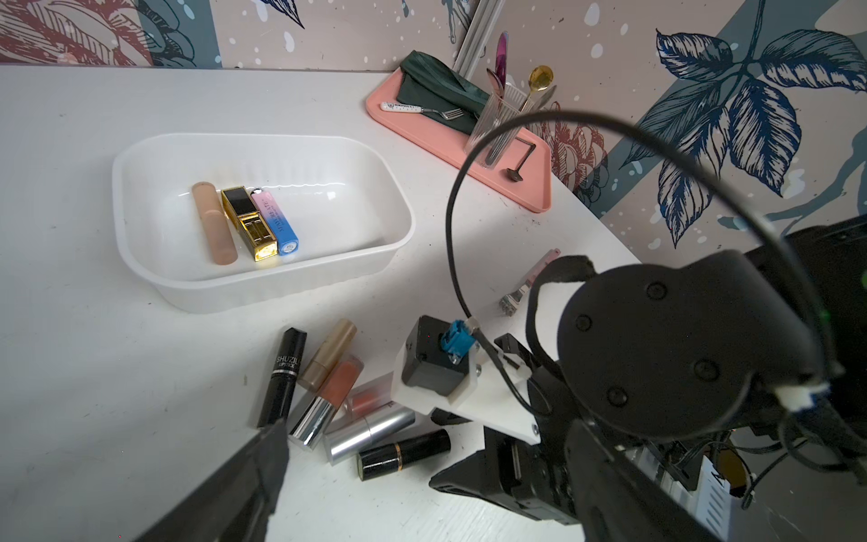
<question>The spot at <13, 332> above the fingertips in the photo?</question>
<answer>Yes</answer>
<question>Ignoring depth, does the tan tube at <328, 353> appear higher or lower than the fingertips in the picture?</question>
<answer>Higher</answer>
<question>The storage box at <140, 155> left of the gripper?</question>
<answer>Yes</answer>
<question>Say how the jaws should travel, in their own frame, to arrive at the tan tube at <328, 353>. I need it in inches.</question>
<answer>Left 3.5 in, then down 4.0 in, then forward 5.8 in</answer>
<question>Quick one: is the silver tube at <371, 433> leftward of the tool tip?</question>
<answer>Yes</answer>
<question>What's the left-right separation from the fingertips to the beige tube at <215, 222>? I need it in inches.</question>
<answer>Left 8.1 in</answer>
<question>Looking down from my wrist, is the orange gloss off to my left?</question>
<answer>Yes</answer>
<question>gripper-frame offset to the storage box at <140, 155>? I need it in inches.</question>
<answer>Left 9.8 in, then up 1.9 in, then forward 8.4 in</answer>
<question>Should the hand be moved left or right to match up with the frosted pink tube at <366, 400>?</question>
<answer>Left</answer>
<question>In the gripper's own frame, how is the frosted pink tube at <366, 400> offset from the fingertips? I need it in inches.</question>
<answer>Left 2.1 in, then down 5.2 in, then forward 4.9 in</answer>
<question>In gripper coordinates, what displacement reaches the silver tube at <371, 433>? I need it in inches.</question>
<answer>Left 1.8 in, then down 5.5 in, then forward 4.0 in</answer>
